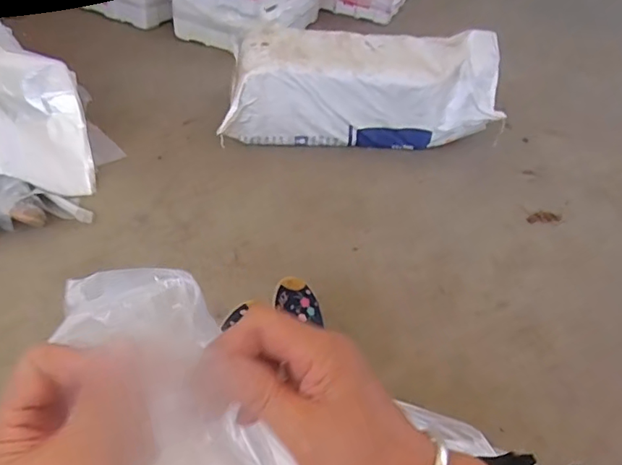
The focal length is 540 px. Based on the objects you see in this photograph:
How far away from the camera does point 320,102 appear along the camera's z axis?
1585 millimetres

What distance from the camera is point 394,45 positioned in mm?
1677

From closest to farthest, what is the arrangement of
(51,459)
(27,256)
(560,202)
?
(51,459), (27,256), (560,202)

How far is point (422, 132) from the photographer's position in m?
1.667

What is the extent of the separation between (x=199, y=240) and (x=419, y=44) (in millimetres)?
945

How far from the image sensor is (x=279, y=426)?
9.86 inches

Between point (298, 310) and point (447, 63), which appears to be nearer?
point (298, 310)

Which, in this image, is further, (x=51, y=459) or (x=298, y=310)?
(x=298, y=310)

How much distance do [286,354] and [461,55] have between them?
60.49 inches

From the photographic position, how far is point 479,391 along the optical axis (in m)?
1.100

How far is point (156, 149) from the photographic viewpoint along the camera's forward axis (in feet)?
5.197

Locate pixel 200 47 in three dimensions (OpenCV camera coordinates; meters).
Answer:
(-0.457, -0.768, 2.249)

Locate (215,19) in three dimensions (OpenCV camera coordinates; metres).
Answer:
(-0.375, -0.834, 2.127)

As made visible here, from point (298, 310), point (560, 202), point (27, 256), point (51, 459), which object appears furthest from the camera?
point (560, 202)

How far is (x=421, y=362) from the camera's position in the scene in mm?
1073

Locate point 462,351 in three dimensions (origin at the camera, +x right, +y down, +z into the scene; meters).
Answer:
(0.311, 0.244, 1.114)

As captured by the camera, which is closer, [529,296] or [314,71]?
[529,296]

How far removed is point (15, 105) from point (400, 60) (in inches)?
41.76

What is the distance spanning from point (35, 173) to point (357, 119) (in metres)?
0.895

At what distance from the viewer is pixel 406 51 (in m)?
1.659

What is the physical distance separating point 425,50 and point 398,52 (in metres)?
0.085

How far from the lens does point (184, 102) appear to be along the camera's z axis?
1892mm

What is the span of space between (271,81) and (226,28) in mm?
713
